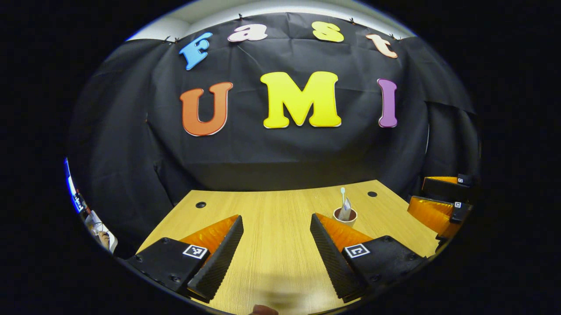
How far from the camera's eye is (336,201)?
1.449 feet

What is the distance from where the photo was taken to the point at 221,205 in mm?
444

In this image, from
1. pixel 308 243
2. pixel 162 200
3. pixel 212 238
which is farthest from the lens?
pixel 162 200

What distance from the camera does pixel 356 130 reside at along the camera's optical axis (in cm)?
37.8

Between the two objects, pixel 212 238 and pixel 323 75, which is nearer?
pixel 212 238

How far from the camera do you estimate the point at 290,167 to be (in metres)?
0.425

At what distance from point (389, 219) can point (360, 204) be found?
125 millimetres

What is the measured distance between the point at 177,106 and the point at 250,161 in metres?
0.353

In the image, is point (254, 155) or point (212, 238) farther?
point (254, 155)

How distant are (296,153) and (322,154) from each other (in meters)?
0.080

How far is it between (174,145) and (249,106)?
31.4cm

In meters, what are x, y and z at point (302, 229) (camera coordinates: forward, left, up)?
(0.337, -0.061, -0.215)

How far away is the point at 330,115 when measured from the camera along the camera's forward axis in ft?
1.197

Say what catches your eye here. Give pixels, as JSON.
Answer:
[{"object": "cup", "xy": [345, 215]}]

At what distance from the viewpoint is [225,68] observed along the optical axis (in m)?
0.330

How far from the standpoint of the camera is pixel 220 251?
0.238 feet

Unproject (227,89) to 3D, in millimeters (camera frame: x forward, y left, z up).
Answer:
(359, 161, 247)

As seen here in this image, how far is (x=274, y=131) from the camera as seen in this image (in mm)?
386
